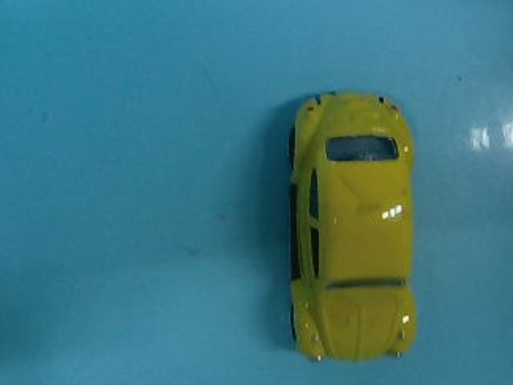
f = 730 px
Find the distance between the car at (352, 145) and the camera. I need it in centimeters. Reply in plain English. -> The car at (352, 145) appears at a camera distance of 26.7cm.
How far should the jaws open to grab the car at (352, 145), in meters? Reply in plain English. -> Measured across, the car at (352, 145) comes to 0.046m.
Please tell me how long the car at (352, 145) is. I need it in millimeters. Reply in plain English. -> Judging from the image, the car at (352, 145) is about 102mm long.
